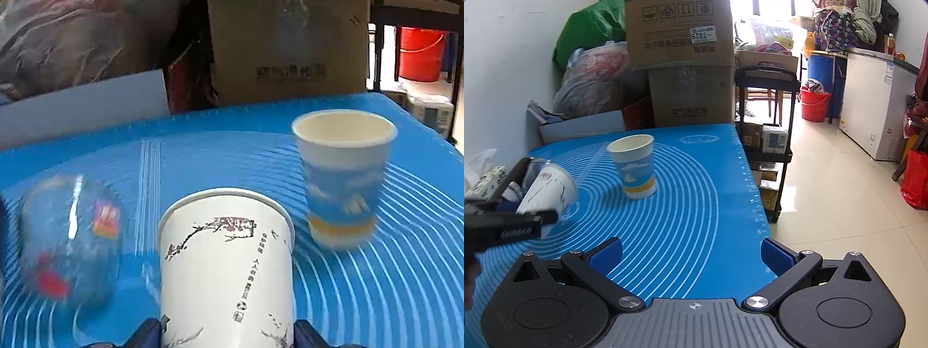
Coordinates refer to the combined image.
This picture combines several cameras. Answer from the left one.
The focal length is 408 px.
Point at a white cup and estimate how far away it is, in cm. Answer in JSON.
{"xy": [228, 300], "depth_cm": 13.7}
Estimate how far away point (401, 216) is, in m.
0.32
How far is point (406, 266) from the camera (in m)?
0.27
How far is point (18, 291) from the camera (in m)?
0.29
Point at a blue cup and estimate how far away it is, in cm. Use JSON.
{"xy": [342, 180], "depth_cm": 25.3}
